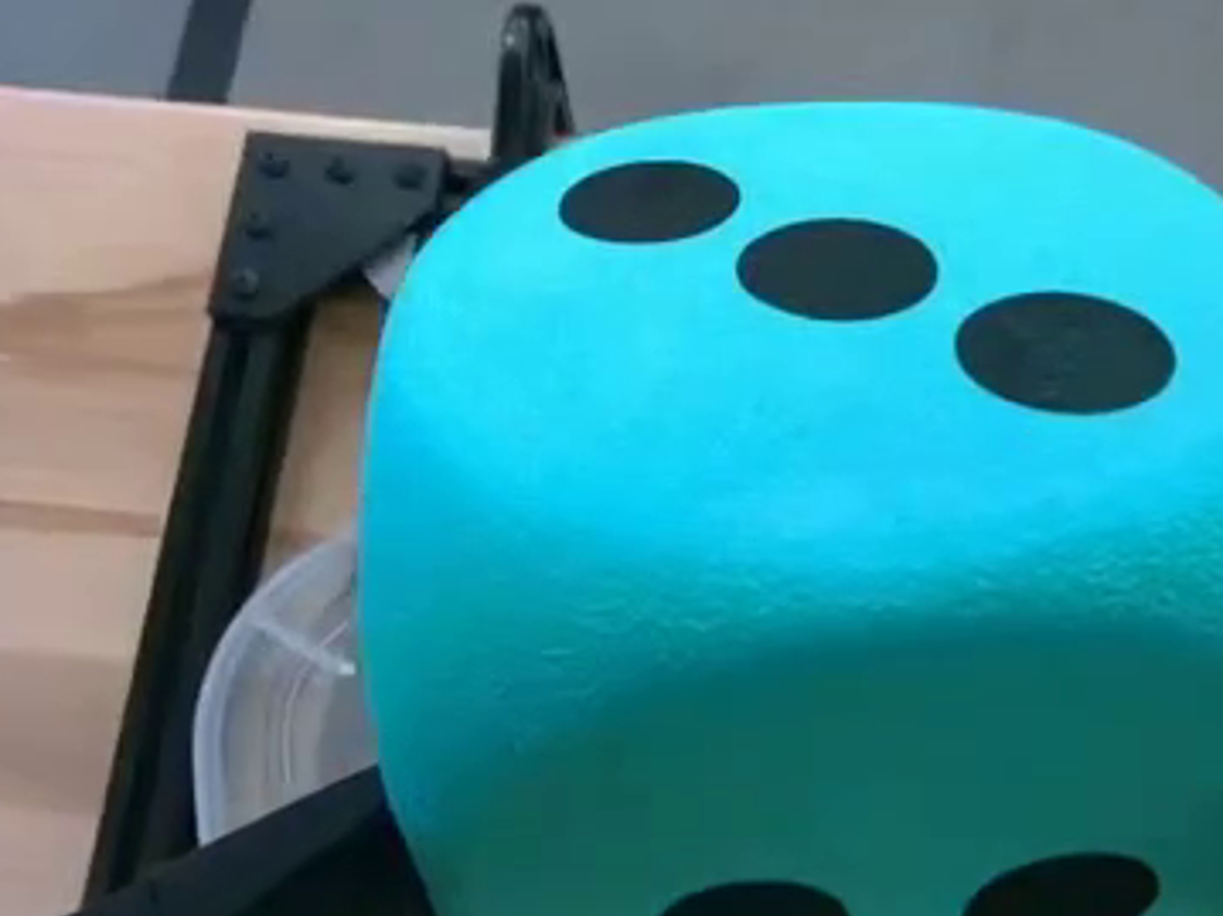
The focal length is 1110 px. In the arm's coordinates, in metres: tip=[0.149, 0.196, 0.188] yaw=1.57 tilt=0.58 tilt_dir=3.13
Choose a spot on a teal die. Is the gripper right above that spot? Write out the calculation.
Teal die: pixel (863, 580)
Spot straight below the gripper: (871, 780)
Gap right in the picture ≈ -0.004 m
Gap up in the picture ≈ 0.010 m
Picture right, in the arm's axes = (cos(yaw), sin(yaw)) = (cos(1.57), sin(1.57)) = (0.001, 1.000)
Picture up, in the arm's axes = (-sin(yaw), cos(yaw)) = (-1.000, 0.001)
Move = gap right * picture right + gap up * picture up = -0.004 * (0.001, 1.000) + 0.010 * (-1.000, 0.001) = (-0.010, -0.004) m
Target = tip + move = (0.149, 0.196) + (-0.010, -0.004) = (0.139, 0.192) m
Length of the move = sqrt((-0.010)^2 + (-0.004)^2) = 0.011 m
Lined up (within 0.02 m)? 0.011 < 0.02, so yes
